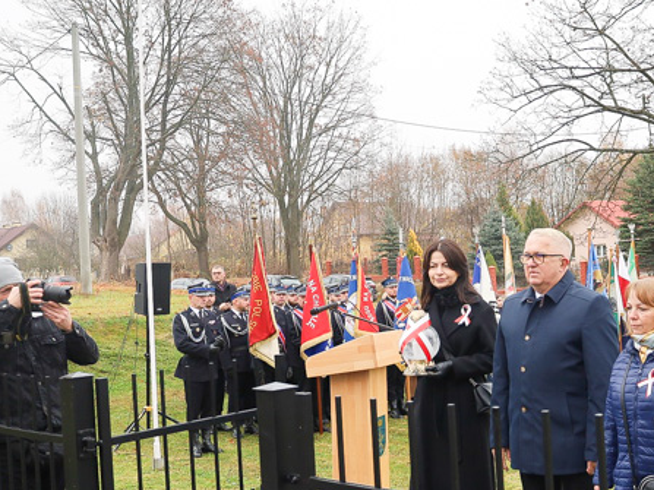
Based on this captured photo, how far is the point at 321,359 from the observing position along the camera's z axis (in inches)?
225

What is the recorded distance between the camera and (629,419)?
372cm

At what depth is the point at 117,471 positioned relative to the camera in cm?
928

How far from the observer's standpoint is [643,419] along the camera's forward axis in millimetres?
3650

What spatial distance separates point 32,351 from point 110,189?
30.2 meters

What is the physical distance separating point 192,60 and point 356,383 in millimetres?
29029

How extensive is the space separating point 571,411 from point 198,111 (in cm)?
3064

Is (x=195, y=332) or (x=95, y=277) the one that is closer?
(x=195, y=332)

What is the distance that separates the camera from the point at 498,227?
5578cm

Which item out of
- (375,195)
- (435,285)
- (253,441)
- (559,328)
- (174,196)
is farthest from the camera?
(375,195)

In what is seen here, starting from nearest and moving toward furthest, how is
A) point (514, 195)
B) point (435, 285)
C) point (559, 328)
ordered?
point (559, 328)
point (435, 285)
point (514, 195)

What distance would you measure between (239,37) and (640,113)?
16.7 m

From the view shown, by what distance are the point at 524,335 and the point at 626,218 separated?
41.9 meters

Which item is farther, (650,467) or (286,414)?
(650,467)

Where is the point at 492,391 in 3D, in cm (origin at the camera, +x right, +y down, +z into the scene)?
(89, 79, 471)

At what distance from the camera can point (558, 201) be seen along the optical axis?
52.0 m

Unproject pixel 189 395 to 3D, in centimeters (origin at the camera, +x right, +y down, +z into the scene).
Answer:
(-178, 195, 1137)

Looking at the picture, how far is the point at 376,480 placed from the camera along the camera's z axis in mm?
2241

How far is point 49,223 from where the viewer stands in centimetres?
7663

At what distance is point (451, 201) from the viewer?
214 ft

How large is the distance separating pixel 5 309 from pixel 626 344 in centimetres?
317

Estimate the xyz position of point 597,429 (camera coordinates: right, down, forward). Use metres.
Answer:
(0.54, 0.37, 1.74)

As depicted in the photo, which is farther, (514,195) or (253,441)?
(514,195)
